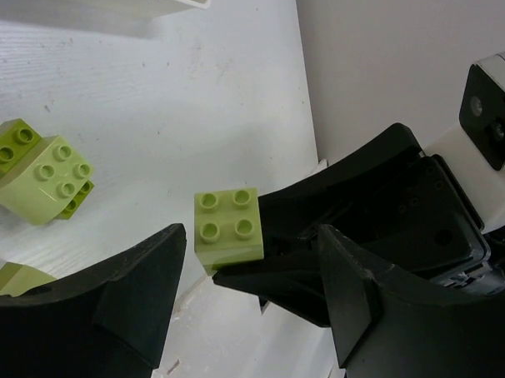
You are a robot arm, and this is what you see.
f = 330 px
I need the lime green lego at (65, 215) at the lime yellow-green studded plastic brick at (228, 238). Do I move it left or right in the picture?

Right

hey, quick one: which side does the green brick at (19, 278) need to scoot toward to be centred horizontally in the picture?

Right

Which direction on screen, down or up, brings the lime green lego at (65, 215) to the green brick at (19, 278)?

Down

